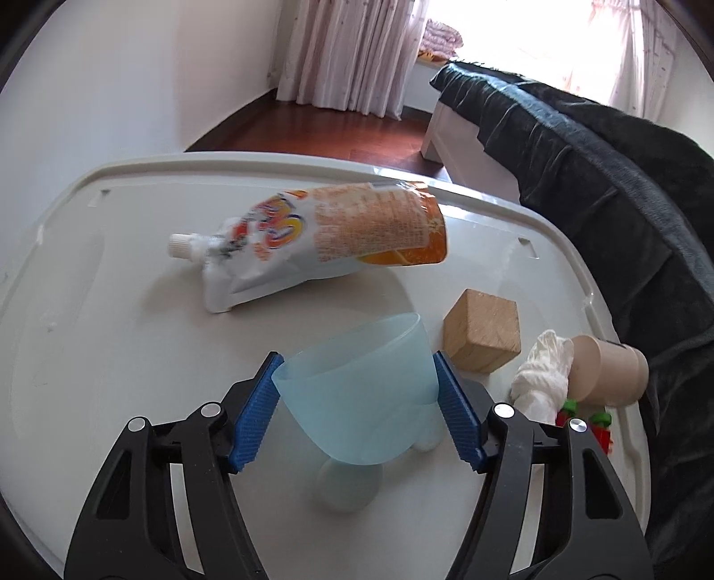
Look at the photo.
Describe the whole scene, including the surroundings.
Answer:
A gripper with blue pads holds a pale blue translucent cup over a white surface. Behind and beside the cup are an orange-and-white tube with a white cap, a wooden cube, a white bundle, a tan cylinder and some small red and green items. Beyond the surface are a dark cover on the right, a reddish-brown floor and light curtains by a bright window.
How far from the pale blue translucent plastic cup at (357,392) is the wooden cube at (483,330)? No need to be exact. Use a full sentence.
Answer:
The direct distance between the wooden cube at (483,330) and the pale blue translucent plastic cup at (357,392) works out to 3 inches.
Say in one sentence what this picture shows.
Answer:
A black gripper is grasping a pale blue cup above a white surface scattered with a few small items in a room with a bright window.
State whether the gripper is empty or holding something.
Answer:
Holding something
